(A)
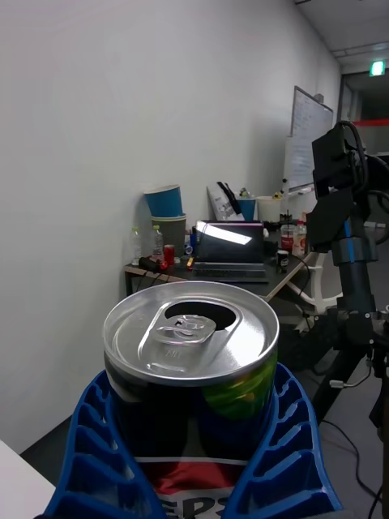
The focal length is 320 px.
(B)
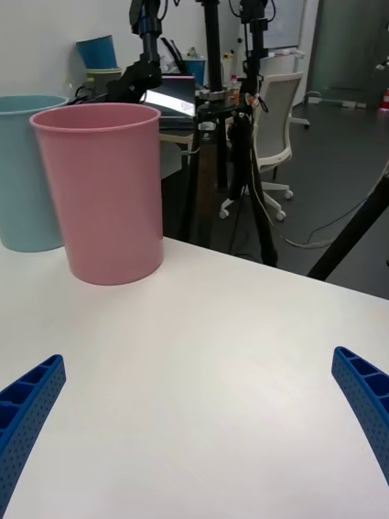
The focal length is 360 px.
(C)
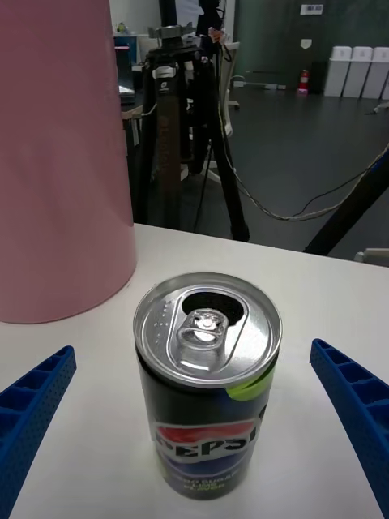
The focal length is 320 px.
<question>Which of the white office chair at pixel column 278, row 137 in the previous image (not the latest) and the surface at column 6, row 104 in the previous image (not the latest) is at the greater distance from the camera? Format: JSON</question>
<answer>{"result": "white office chair at pixel column 278, row 137 in the previous image (not the latest)"}</answer>
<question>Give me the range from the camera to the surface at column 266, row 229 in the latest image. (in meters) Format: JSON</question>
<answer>{"result_m": 1.98}</answer>
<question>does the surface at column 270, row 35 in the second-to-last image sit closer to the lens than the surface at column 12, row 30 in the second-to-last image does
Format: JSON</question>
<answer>{"result": false}</answer>
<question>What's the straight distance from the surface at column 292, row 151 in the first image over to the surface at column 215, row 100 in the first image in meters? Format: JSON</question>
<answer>{"result_m": 1.04}</answer>
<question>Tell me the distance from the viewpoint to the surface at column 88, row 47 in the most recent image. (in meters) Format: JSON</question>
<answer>{"result_m": 0.17}</answer>
